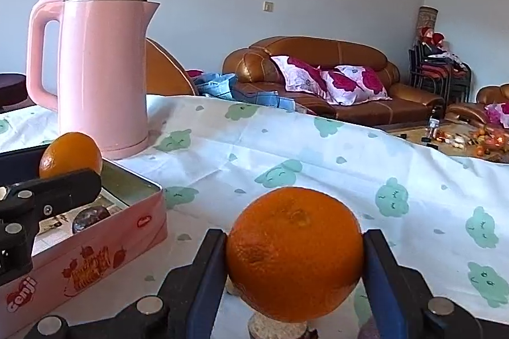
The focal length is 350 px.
**Question:** in the image, relative to the orange at column 295, row 244, is the pink kettle left or right?
**Answer:** Left

**Question:** Tell me whether the orange at column 295, row 244 needs to go down or up in the image to reach the pink kettle.
**Answer:** Up

**Question:** Assess: is the orange at column 295, row 244 too wide for a finger spread of 0.07 meters?
**Answer:** No

**Question:** To reach the pink kettle, which is stationary, would the orange at column 295, row 244 move closer to the camera or farther from the camera?
**Answer:** Farther

